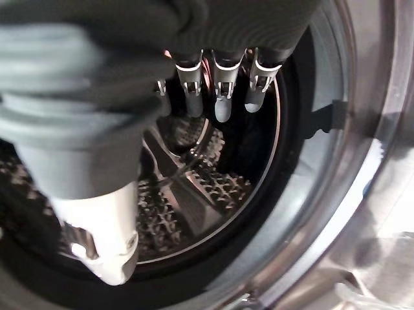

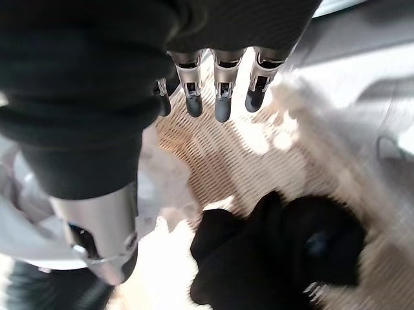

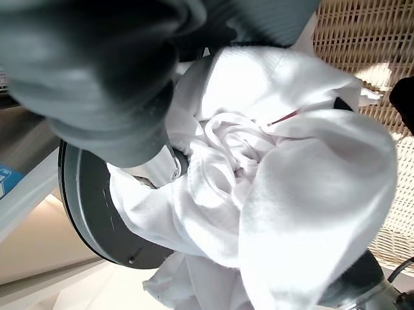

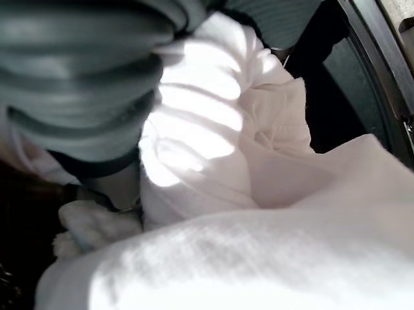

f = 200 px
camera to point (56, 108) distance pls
about 6.9cm
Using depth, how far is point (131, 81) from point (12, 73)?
about 3.4cm
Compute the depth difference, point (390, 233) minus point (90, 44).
about 2.1cm
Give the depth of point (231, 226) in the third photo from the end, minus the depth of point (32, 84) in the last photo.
19.5cm
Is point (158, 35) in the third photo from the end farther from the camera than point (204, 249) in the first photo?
nope
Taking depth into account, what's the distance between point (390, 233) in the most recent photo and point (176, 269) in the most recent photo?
about 8.4cm
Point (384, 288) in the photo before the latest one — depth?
about 19.2cm
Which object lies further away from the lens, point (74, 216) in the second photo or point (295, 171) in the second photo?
point (295, 171) in the second photo
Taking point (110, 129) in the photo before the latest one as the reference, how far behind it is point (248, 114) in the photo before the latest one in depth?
about 3.7cm
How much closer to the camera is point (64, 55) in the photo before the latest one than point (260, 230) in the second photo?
19.1cm
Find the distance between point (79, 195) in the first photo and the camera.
about 6.5cm
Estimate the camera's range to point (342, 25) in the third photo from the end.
about 24.6cm
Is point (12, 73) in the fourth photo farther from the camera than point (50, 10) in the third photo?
yep
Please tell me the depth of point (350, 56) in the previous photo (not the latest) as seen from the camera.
about 28.2cm
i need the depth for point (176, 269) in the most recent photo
about 7.7cm
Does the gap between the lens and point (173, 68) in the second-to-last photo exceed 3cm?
yep
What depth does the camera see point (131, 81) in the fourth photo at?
about 7.2cm
